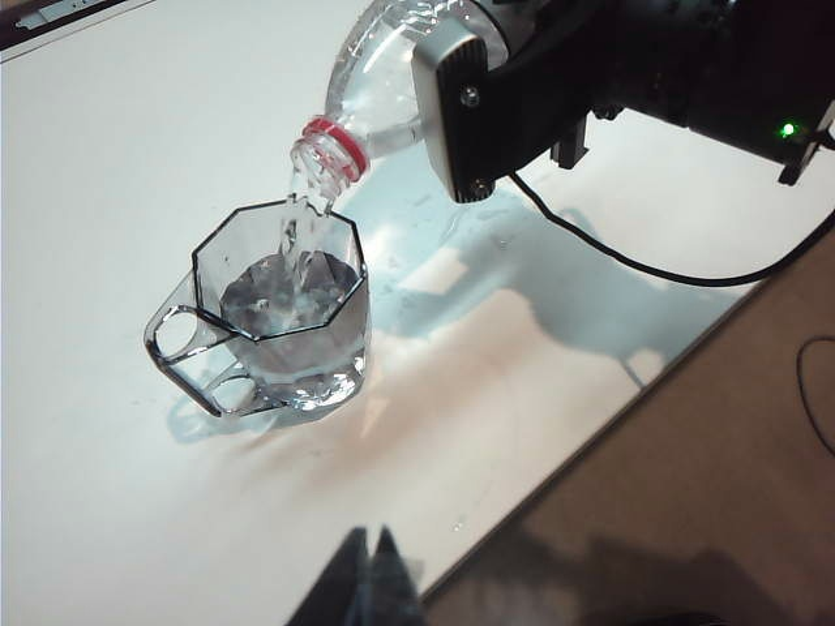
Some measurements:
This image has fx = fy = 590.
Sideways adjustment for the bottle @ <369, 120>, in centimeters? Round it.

left: 2 centimeters

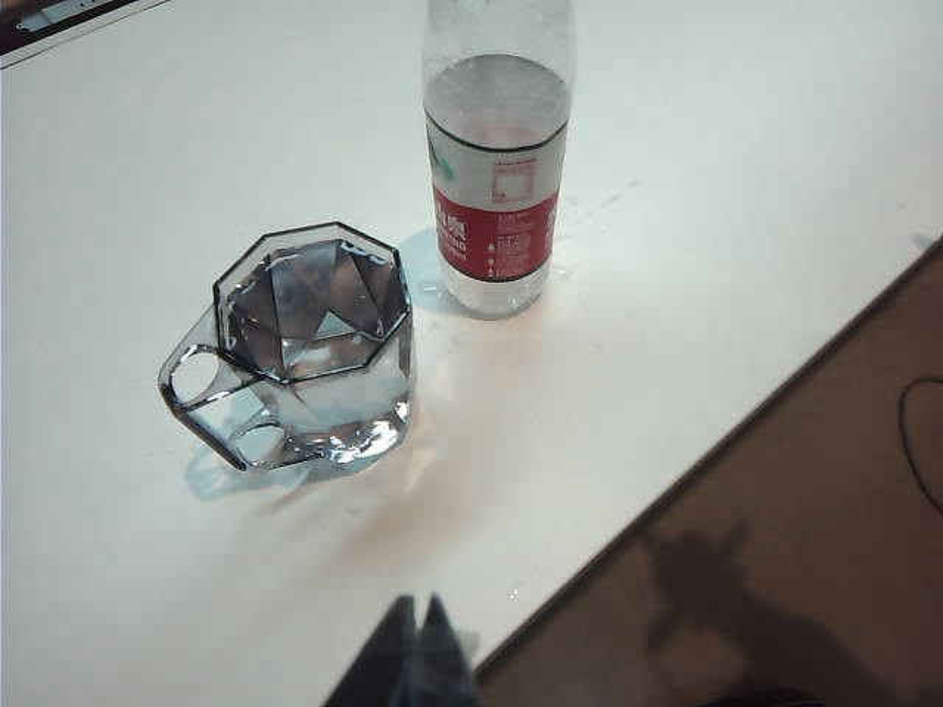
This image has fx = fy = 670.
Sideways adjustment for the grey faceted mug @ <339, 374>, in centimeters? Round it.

left: 5 centimeters

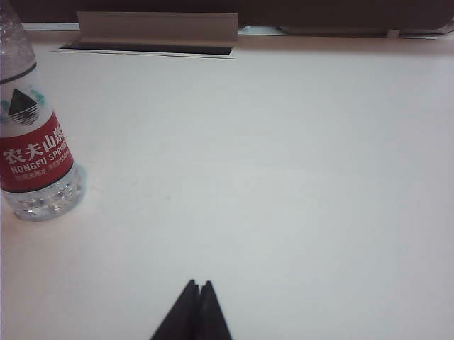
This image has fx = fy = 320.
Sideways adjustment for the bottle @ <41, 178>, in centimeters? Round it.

left: 15 centimeters

